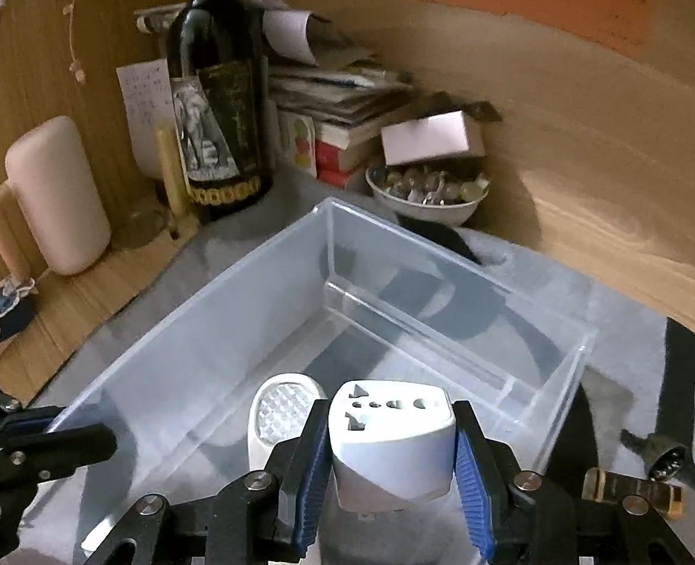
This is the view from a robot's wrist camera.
white travel adapter (x, y) = (393, 441)
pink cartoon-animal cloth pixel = no pink cartoon-animal cloth in view
pixel of the dark wine bottle = (221, 108)
